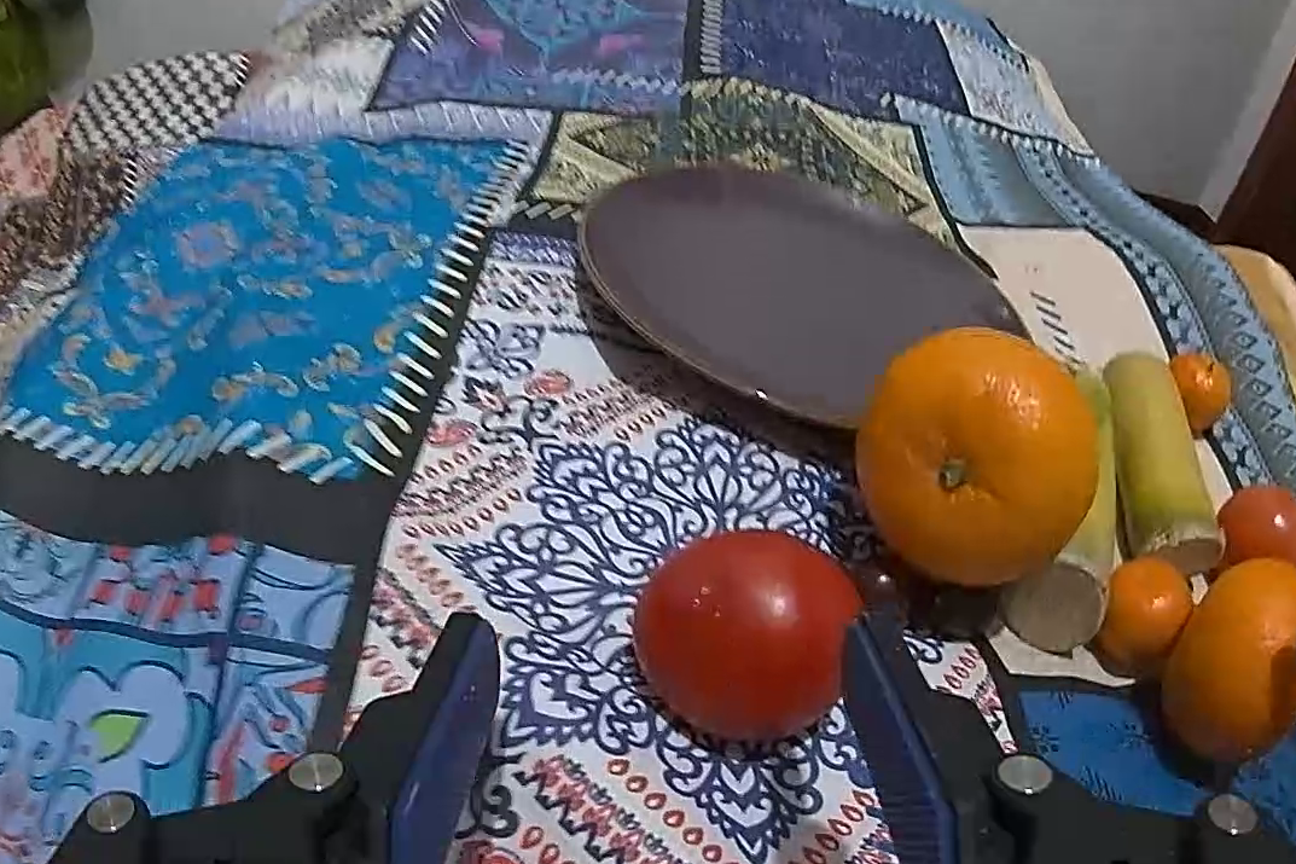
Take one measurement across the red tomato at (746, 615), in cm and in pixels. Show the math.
Physical size ~ 4.5 cm
Edge pixels: (717, 736), (767, 530)
Apparent size = sqrt((767 - 717)**2 + (736 - 530)**2) = 212 px
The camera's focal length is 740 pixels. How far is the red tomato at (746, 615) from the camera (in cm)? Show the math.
Distance from the camera = focal length * physical size / apparent size = 740 * 4.5 / 212 = 15.7 cm
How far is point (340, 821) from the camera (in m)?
0.064
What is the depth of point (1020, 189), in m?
0.451
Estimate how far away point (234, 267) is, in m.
0.263
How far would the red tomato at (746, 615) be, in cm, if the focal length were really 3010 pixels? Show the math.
Distance from the camera = focal length * physical size / apparent size = 3010 * 4.5 / 212 = 63.9 cm
